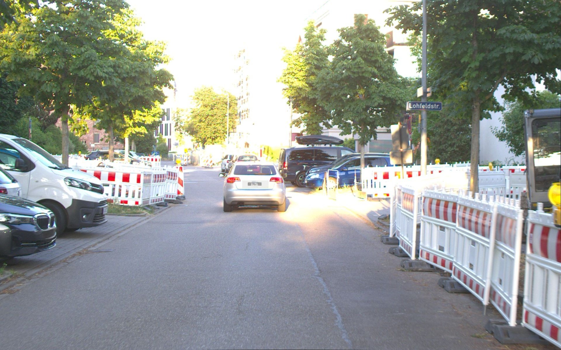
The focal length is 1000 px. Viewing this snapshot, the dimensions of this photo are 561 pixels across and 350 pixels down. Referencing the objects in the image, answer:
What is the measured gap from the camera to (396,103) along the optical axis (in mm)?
39605

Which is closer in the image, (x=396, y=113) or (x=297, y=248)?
(x=297, y=248)

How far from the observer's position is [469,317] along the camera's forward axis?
387 inches

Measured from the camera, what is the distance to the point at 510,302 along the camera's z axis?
30.1 feet

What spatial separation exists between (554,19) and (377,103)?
56.8 feet

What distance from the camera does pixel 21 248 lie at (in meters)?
13.0

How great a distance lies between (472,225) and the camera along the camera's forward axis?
1138cm

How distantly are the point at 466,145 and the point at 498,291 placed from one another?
3538 centimetres

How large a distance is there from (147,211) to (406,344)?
1823 cm

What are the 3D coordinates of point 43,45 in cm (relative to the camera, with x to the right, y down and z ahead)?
(-588, -313, 2510)

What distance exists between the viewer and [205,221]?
77.1 feet

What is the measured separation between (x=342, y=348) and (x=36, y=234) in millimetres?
6407

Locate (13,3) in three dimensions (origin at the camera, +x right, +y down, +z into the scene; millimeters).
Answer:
(-3682, -2324, 13909)

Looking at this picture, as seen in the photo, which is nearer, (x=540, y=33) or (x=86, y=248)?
(x=86, y=248)

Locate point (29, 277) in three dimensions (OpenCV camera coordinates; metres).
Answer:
(-3.14, 1.33, 12.57)

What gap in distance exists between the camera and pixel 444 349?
26.2 feet

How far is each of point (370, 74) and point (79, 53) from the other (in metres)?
16.3

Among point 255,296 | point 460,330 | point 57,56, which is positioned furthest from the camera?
point 57,56

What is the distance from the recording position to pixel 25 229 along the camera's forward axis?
13.0 m

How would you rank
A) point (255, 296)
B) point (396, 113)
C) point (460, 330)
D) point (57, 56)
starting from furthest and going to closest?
point (396, 113) → point (57, 56) → point (255, 296) → point (460, 330)

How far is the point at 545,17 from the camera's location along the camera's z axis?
22666mm

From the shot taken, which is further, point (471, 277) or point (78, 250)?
point (78, 250)

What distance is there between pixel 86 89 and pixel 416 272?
15.2 meters
